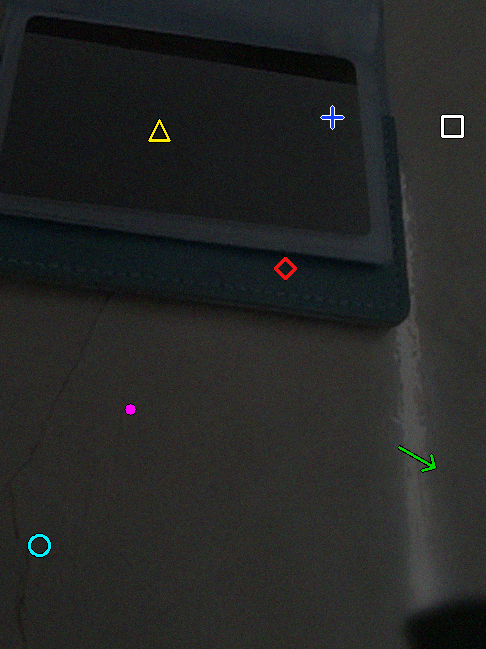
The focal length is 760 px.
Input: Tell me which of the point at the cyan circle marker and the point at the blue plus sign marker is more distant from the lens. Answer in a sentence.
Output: Given the point at the cyan circle marker and the point at the blue plus sign marker, the farther one from the lens is the point at the blue plus sign marker.
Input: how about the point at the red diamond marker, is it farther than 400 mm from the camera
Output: no
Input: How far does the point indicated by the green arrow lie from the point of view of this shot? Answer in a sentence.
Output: Relative to the camera, the point indicated by the green arrow sits at a depth of 173 mm.
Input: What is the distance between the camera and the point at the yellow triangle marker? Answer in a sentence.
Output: The estimated depth of the point at the yellow triangle marker from the camera is 174 mm.
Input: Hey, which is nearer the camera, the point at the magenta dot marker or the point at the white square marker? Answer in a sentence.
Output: The nearer to the camera, of the point at the magenta dot marker and the point at the white square marker, is the point at the magenta dot marker.
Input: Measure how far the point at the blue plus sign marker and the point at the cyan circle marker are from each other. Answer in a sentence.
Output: The segment joining the point at the blue plus sign marker and the point at the cyan circle marker has a length of 118 mm.
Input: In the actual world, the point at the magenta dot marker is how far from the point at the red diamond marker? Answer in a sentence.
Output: The estimated distance from the point at the red diamond marker to the point at the magenta dot marker is 47 mm.
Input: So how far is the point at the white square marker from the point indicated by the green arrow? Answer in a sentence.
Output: The straight-line distance between the point at the white square marker and the point indicated by the green arrow is 93 mm.
